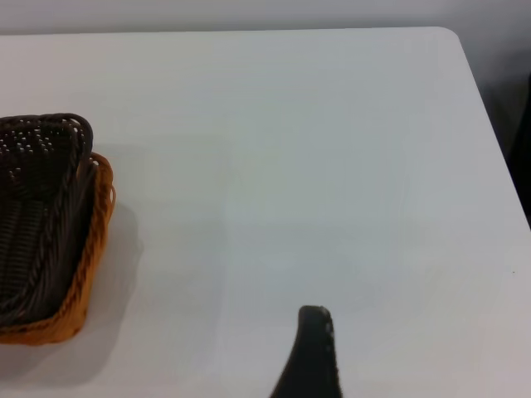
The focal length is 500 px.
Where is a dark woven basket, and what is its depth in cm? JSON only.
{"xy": [46, 169], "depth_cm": 49.1}
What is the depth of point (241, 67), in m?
0.70
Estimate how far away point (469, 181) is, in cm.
58.5
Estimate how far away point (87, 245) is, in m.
0.44
